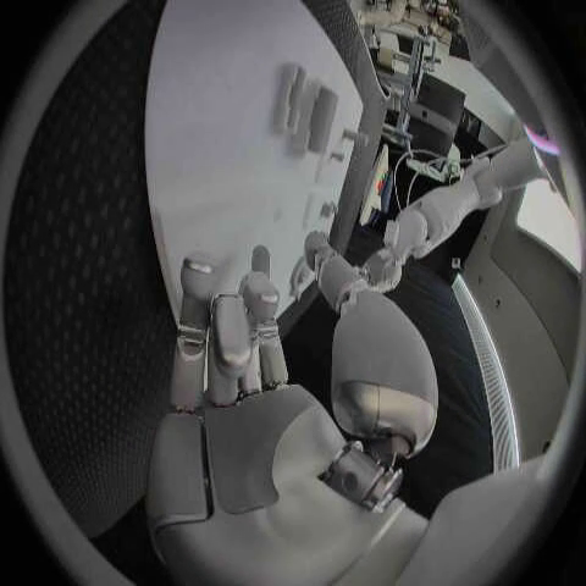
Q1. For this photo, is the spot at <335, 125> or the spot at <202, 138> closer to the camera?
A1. the spot at <202, 138>

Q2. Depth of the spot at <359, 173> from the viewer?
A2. about 422 mm

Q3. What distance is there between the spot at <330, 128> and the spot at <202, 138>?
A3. about 133 mm

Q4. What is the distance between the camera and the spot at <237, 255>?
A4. about 163 mm

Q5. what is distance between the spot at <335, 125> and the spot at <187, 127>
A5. about 212 mm

